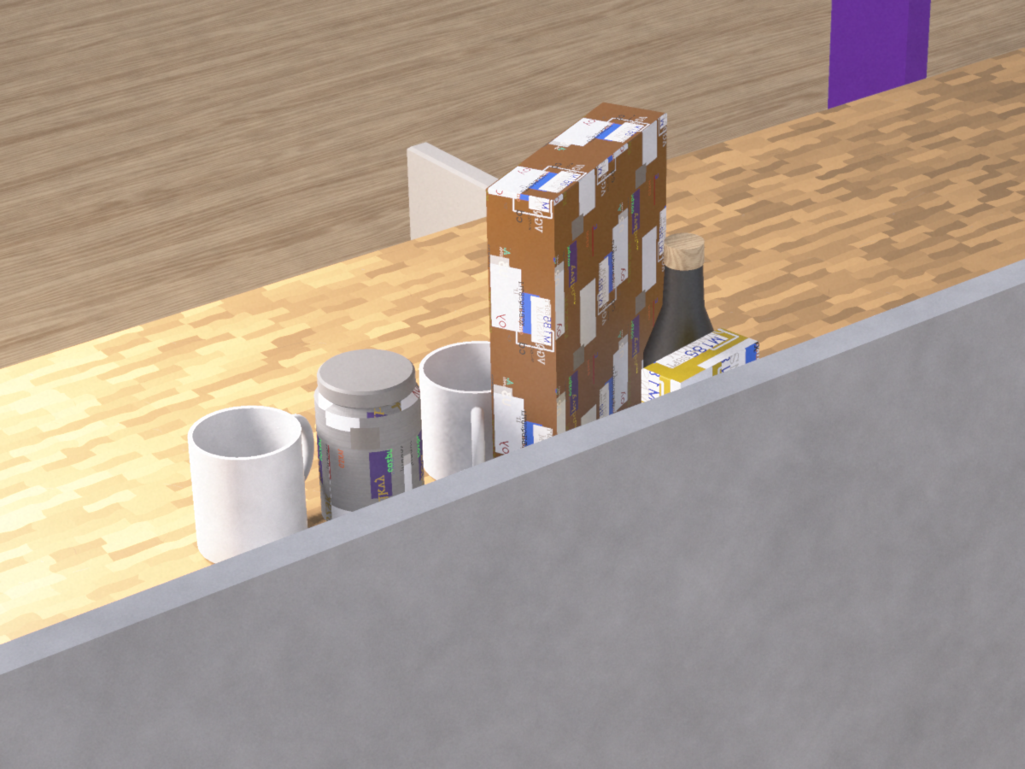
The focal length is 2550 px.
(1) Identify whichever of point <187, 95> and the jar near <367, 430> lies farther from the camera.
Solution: point <187, 95>
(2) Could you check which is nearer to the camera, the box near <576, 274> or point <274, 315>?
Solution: box near <576, 274>
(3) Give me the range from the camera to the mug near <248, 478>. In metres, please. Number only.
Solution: 1.90
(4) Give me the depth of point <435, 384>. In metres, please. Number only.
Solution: 2.01
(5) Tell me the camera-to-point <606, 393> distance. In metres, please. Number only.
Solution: 2.02
